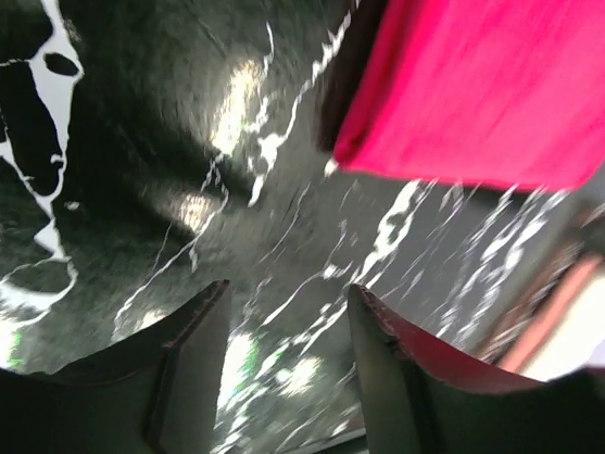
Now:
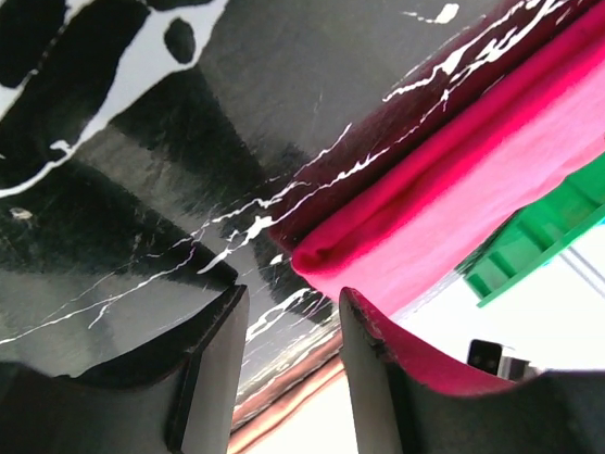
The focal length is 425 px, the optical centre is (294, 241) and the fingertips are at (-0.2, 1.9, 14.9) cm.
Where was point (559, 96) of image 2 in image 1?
out of view
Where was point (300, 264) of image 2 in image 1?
[344, 160]
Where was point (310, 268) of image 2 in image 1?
[353, 159]
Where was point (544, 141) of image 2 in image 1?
out of view
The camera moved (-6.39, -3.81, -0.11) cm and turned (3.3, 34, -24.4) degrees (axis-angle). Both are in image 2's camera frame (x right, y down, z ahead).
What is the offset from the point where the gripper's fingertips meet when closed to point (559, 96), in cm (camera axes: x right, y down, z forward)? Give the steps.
Same point in image 1: out of view, so can't triangulate
Depth by eye ~ 14.0 cm
Right of the camera ~ 8.9 cm
Down from the camera ~ -4.9 cm
From the fingertips = (right, down, depth) - fingertips = (8.9, -4.9, 14.0) - (-0.2, 1.9, 14.9) = (9.1, -6.8, -0.9) cm
Between the fingers? no
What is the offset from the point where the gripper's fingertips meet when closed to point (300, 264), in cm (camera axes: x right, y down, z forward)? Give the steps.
Same point in image 1: (344, 160)
Lens distortion: small
Without the rotation = (344, 160) rotated by (-3.3, -34, 24.4) degrees = (113, 152)
Parallax in x = 113 - 300 = -187 px
Pixels from centre = 113 - 294 = -181 px
Depth = (focal length * move right - pixels from centre * move ahead) / parallax = (425 * (-6.39) - (-181) * (-0.11)) / (-187) = (-2715.75 - 19.91) / (-187) = -2735.66 / (-187) = 14.6 cm
Right of the camera = (x - centre x) * depth / focal length = (300 - 294) * 14.6 / 425 = 0.2 cm
Down from the camera = (y - centre y) * depth / focal length = (264 - 241) * 14.6 / 425 = 0.8 cm
From the fingertips = (right, down, depth) - fingertips = (0.2, 0.8, 14.6) - (-0.2, 1.9, 14.9) = (0.4, -1.1, -0.3) cm
Between the fingers? maybe
